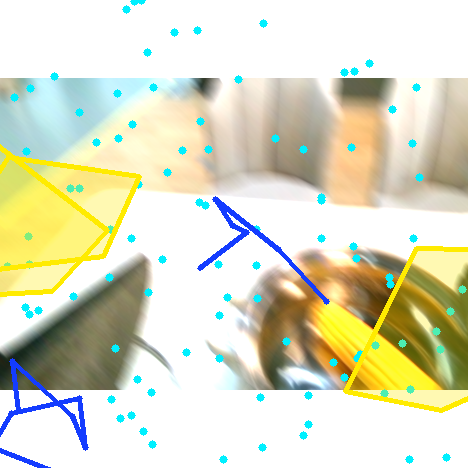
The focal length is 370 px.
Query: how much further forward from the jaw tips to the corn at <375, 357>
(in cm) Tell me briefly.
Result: 16.7 cm in the pointing direction.
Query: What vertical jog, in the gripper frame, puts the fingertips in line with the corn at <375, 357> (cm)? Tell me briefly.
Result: Should be 27.2 cm down.
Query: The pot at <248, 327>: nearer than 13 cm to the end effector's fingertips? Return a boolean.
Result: false
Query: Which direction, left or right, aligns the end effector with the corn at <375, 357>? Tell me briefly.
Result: Should be right.
